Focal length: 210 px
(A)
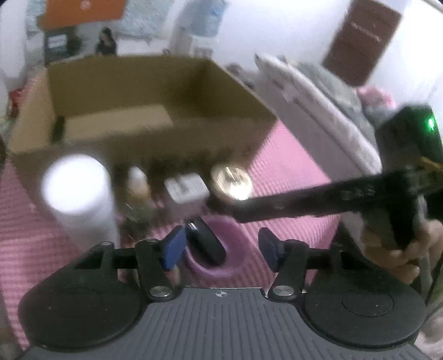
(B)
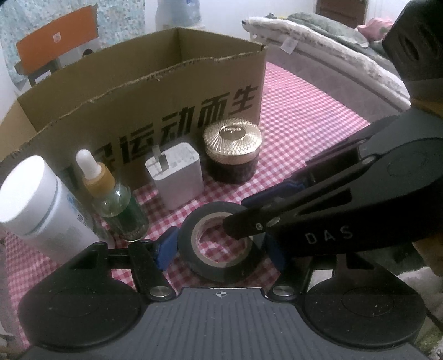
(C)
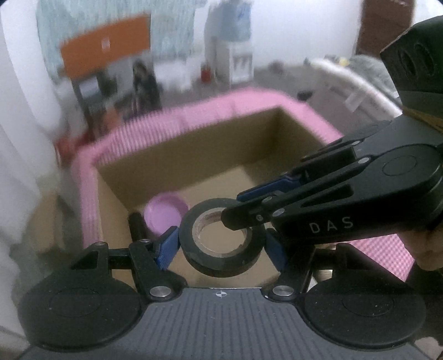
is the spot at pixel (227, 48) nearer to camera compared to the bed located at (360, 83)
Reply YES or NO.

NO.

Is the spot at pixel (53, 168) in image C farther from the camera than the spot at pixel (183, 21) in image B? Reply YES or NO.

NO.

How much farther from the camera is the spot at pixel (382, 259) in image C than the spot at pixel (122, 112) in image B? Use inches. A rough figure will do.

4

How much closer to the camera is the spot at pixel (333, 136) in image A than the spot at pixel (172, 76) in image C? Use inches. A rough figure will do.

35

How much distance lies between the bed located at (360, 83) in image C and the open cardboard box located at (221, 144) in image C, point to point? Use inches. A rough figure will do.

21

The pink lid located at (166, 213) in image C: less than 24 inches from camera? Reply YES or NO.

YES.

